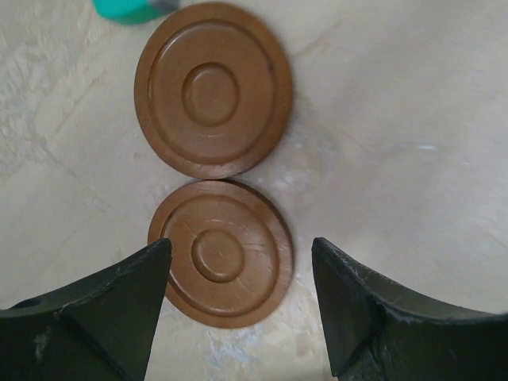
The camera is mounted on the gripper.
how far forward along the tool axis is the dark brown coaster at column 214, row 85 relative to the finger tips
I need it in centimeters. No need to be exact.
10 centimeters

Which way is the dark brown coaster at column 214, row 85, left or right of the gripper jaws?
Left

